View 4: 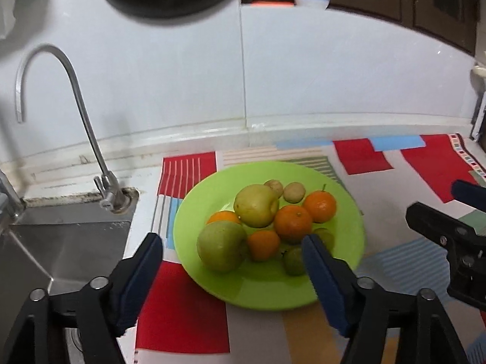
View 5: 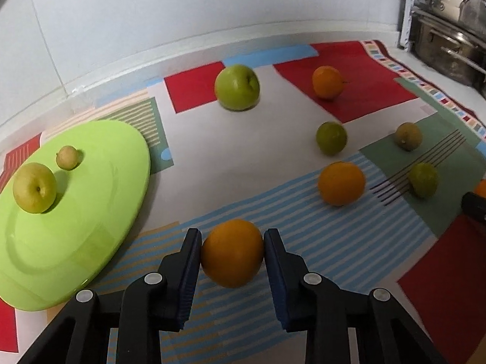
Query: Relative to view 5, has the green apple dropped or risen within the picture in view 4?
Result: dropped
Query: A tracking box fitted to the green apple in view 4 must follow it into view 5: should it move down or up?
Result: up
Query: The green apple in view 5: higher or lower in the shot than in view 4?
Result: higher
